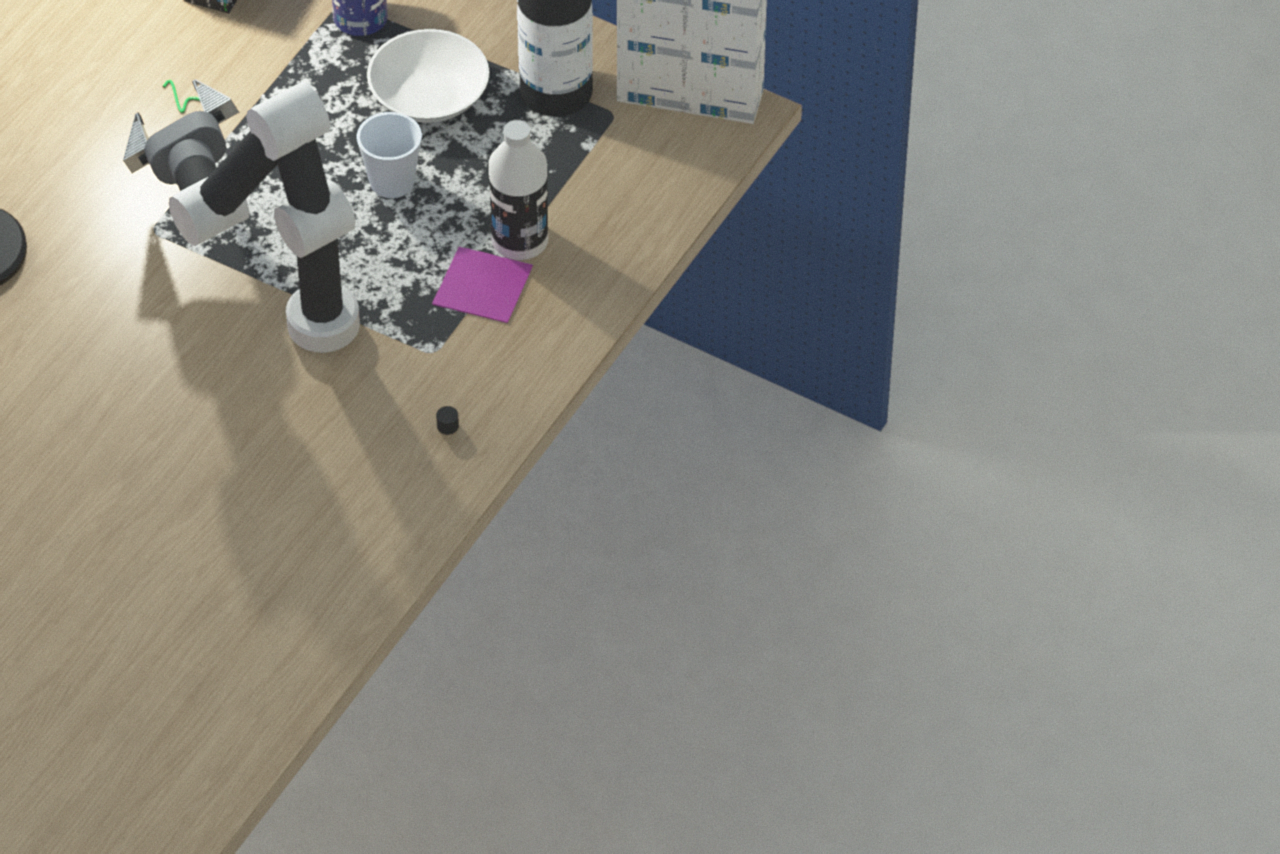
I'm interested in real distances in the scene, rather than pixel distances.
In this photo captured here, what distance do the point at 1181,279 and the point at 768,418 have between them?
0.650m

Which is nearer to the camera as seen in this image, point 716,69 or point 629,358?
point 716,69

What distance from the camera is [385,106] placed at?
17.091ft

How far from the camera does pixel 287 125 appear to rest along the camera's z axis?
4786mm

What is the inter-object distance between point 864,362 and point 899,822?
0.681m

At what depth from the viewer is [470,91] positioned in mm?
5259

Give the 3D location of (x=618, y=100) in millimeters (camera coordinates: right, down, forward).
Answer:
(-26, -392, 5265)

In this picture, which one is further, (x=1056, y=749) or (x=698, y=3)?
(x=1056, y=749)

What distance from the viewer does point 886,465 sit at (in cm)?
607.6

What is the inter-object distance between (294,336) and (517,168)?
1.049 feet

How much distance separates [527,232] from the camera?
5.073m

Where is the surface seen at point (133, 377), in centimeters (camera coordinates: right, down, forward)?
(-57.7, -5.6, 499.7)

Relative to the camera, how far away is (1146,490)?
605.0cm

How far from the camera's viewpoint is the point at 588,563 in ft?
19.582

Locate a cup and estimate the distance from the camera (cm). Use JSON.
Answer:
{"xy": [390, 152], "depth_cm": 518.4}

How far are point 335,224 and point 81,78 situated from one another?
565mm

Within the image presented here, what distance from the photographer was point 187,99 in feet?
17.264

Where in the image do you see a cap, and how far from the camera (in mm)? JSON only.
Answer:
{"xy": [447, 420], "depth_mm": 4932}

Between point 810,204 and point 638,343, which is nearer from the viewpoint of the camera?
point 810,204
